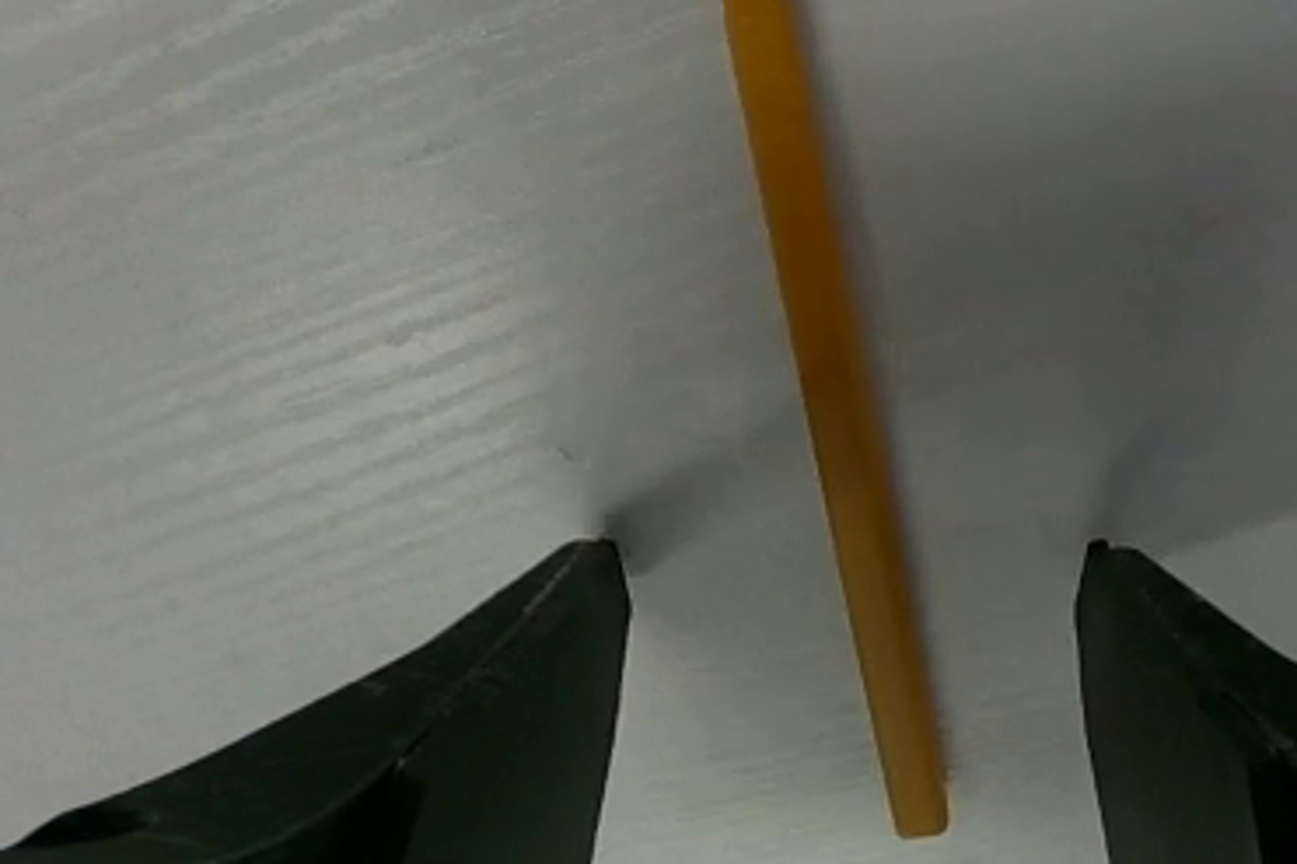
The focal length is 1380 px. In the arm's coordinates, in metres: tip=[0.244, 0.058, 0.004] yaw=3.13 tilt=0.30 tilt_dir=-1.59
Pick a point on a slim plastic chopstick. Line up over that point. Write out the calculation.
Slim plastic chopstick: pixel (788, 215)
Going straight down, the gripper lands at: (845, 573)
Offset right in the picture ≈ -0.004 m
Offset up in the picture ≈ 0.043 m
Picture right, in the arm's axes = (cos(yaw), sin(yaw)) = (cos(3.13), sin(3.13)) = (-1.000, 0.012)
Picture up, in the arm's axes = (-sin(yaw), cos(yaw)) = (-0.012, -1.000)
Move = offset right × picture right + offset up × picture up = -0.004 × (-1.000, 0.012) + 0.043 × (-0.012, -1.000) = (0.003, -0.043) m
Goal = tip + move = (0.244, 0.058) + (0.003, -0.043) = (0.247, 0.015) m
Length of the move = √(0.003² + (-0.043)²) = 0.043 m
Lined up already (within 0.02 m)? 0.043 ≥ 0.02, so no
